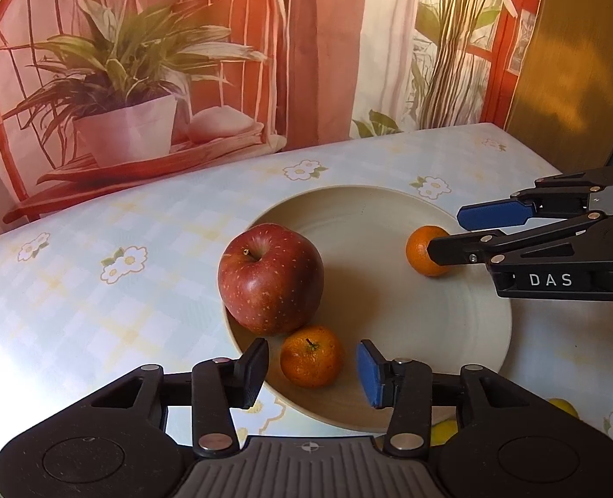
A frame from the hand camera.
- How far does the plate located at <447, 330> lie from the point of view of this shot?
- It's 0.203 m away.
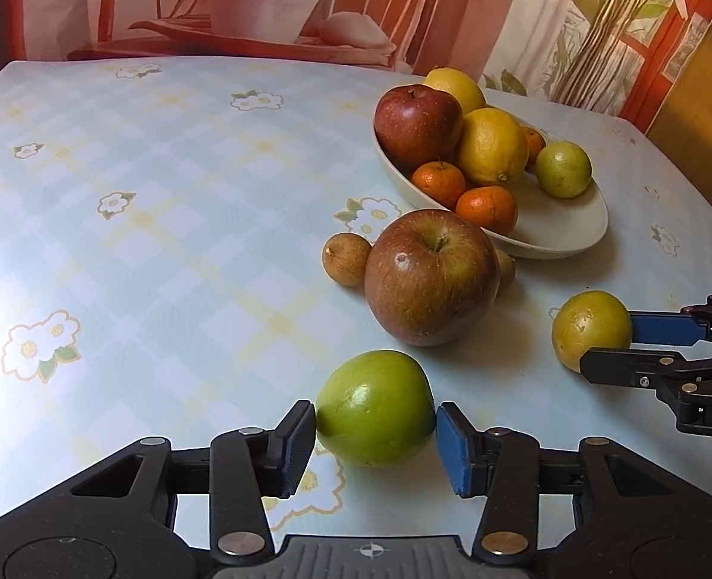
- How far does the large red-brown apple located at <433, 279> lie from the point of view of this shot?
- It's 0.185 m away.
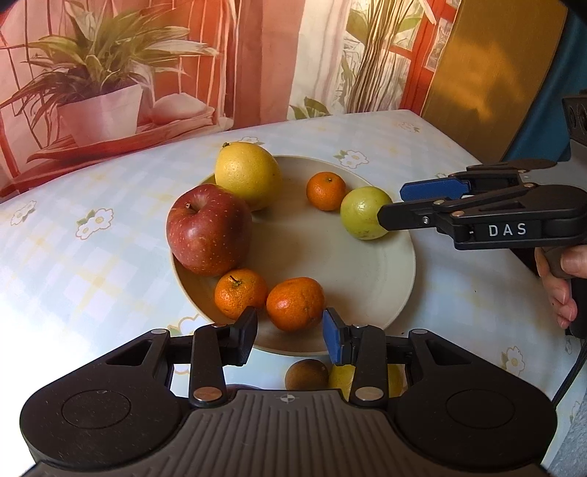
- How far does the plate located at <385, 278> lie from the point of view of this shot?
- It's 0.213 m away.
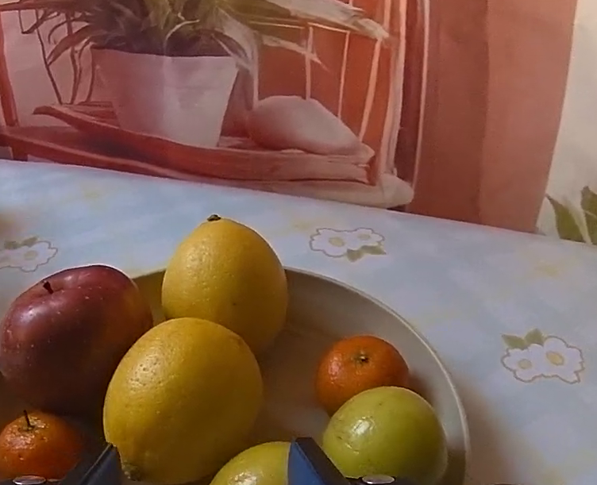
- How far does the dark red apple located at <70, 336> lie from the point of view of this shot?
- It's 0.205 m away.
